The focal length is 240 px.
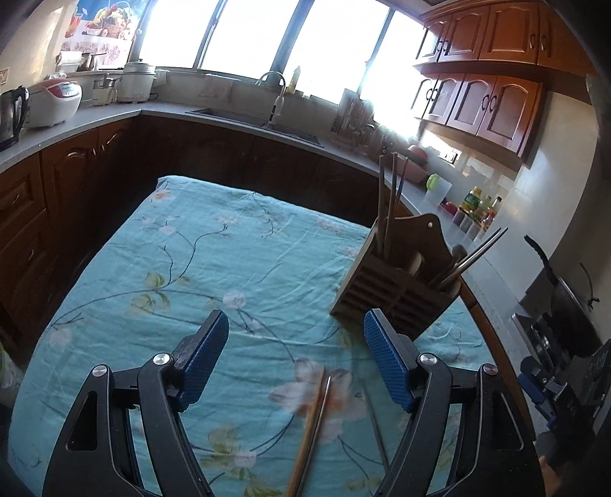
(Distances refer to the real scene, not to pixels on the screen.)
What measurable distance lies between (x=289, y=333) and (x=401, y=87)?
2101 millimetres

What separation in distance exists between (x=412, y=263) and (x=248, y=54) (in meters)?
1.93

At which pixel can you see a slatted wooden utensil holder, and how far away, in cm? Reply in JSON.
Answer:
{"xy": [397, 283], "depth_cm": 27.7}

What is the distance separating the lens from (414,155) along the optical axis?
4.764ft

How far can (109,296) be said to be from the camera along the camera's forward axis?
219mm

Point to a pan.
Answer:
(565,298)

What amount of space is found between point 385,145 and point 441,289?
1.50 metres

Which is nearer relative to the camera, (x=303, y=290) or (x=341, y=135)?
(x=303, y=290)

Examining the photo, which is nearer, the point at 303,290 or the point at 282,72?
the point at 303,290

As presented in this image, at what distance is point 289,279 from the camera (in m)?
0.36

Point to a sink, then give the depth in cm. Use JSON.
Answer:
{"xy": [267, 118], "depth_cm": 146.9}

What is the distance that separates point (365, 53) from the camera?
132.6 cm

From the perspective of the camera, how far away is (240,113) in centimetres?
144.9

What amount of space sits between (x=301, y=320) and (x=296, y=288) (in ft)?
0.19

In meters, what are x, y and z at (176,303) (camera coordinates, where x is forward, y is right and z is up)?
(0.257, -0.143, -0.064)

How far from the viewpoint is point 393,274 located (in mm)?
275

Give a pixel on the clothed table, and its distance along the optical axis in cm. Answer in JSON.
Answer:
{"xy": [191, 260], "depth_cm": 32.3}

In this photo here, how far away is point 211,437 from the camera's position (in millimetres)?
154

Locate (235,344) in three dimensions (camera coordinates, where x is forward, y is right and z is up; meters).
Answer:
(0.246, -0.066, -0.105)

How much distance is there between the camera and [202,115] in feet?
3.52
